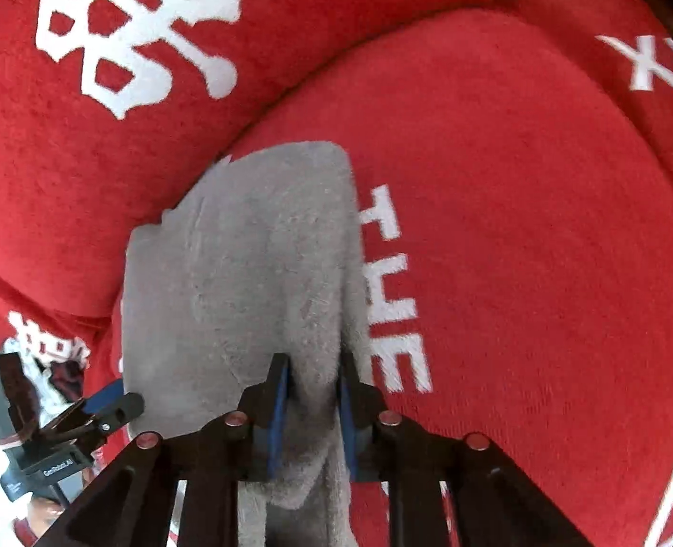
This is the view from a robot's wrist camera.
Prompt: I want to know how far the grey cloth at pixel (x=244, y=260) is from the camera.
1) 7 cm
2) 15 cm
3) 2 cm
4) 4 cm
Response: 2

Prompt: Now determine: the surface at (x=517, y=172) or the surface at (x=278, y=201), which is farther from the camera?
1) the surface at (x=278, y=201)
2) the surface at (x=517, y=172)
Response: 1

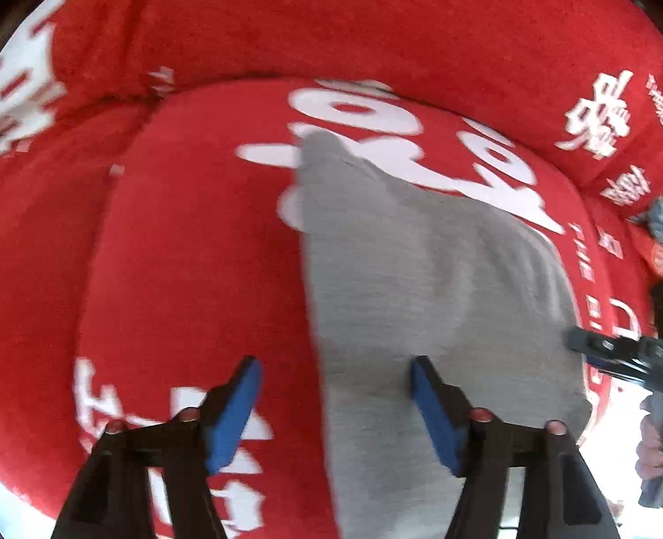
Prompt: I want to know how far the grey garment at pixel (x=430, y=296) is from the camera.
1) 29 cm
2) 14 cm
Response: 2

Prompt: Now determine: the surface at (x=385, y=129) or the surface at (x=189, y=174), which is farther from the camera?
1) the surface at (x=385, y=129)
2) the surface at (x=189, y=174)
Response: 1

